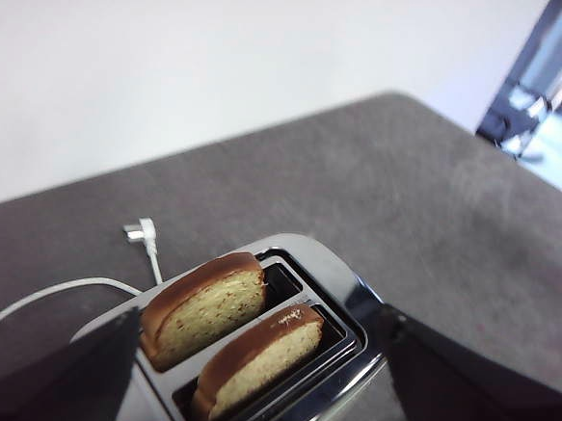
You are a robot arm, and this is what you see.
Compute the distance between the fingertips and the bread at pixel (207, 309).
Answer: 0.203m
